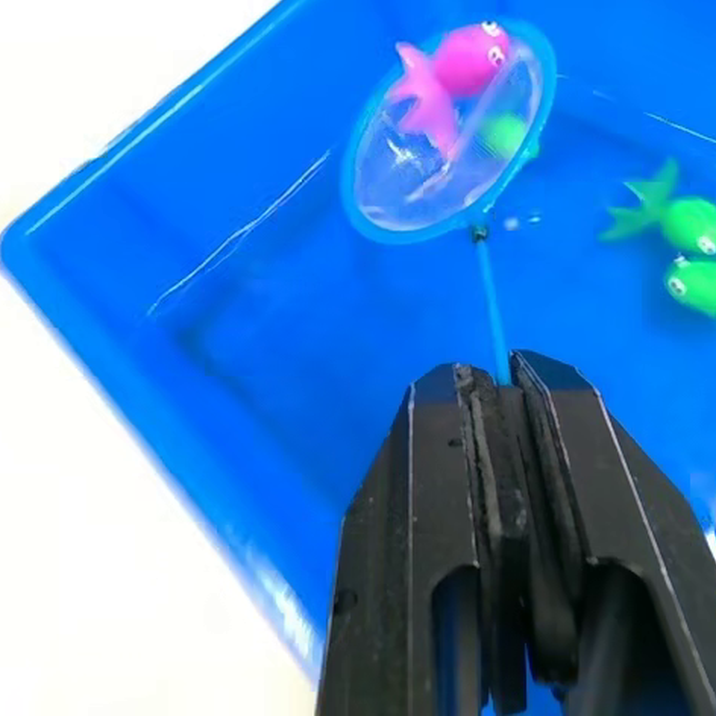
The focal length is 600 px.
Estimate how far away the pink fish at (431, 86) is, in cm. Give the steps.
Real span ≈ 3.7 cm
Opposite edges: (408, 131), (462, 29)
Span in pixels = √((462 - 408)² + (131 - 29)²) = 115 px
Depth = focal length · real span / span in pixels = 600 · 3.7 / 115 = 19.3 cm
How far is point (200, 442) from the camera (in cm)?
13.7
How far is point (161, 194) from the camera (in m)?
0.202
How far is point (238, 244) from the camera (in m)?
0.231
